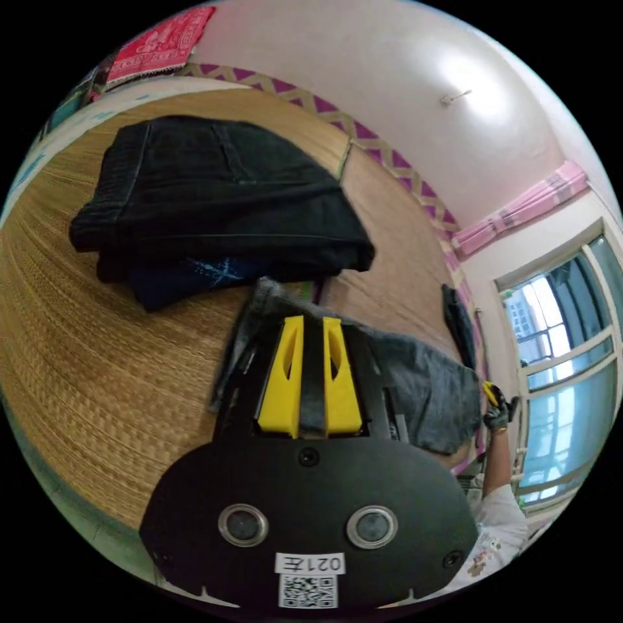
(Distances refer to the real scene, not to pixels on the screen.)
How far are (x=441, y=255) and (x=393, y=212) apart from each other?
0.557 m

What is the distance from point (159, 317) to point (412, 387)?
467mm

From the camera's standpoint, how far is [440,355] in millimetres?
477

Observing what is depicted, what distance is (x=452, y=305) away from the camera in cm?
62.1

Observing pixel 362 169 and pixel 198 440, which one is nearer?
pixel 198 440

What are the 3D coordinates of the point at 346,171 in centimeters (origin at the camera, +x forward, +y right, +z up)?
(65.4, 13.6, 64.9)

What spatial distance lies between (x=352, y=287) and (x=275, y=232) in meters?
0.220

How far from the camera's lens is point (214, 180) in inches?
5.41

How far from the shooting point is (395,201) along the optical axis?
2.841ft

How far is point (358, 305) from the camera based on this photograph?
359 mm

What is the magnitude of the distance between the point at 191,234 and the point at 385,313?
1.282 feet

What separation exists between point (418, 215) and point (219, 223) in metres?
1.434

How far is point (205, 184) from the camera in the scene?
126 millimetres

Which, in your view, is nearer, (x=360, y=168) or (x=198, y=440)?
(x=198, y=440)

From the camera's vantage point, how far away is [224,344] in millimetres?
191

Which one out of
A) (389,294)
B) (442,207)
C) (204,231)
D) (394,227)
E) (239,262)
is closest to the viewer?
(204,231)

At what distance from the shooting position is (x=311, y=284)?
0.302 metres

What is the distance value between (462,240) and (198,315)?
2.142m

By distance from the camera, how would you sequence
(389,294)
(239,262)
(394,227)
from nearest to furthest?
(239,262)
(389,294)
(394,227)

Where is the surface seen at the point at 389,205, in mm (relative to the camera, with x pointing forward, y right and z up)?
(764, 361, 555)

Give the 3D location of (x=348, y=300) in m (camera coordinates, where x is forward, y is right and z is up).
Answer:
(0.348, 0.063, 0.034)

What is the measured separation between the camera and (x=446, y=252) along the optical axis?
123.4 centimetres

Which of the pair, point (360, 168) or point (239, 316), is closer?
point (239, 316)
